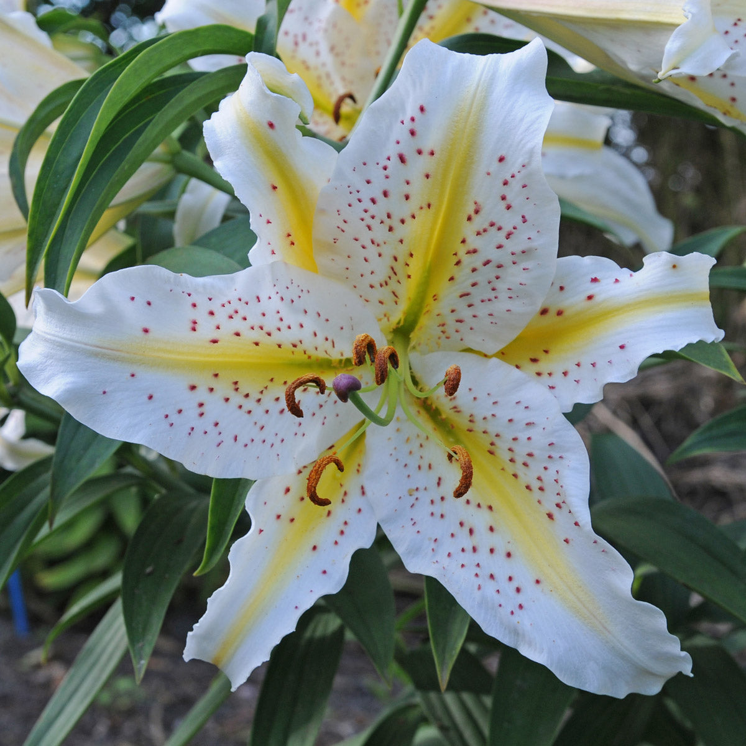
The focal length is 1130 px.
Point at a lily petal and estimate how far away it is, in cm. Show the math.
Pixel: (201, 363)
Endpoints: (22, 351), (347, 363)
Apparent size = sqrt((347 - 22)^2 + (363 - 351)^2) = 325 px
True size ≈ 9.6 cm
Depth = focal length * true size / apparent size = 1130 * 9.6 / 325 = 33.4 cm
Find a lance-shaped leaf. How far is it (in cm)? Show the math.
Pixel: (159, 567)
Endpoints: (135, 676), (181, 495)
Apparent size = sqrt((181 - 135)^2 + (676 - 495)^2) = 187 px
True size ≈ 7.3 cm
Depth = focal length * true size / apparent size = 1130 * 7.3 / 187 = 44.1 cm
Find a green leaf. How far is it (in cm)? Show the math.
Pixel: (585, 81)
Endpoints: (440, 42), (720, 125)
Apparent size = sqrt((720 - 440)^2 + (125 - 42)^2) = 292 px
True size ≈ 10.2 cm
Depth = focal length * true size / apparent size = 1130 * 10.2 / 292 = 39.5 cm
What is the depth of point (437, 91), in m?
0.31
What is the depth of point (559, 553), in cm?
33.4
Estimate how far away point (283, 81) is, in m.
0.33
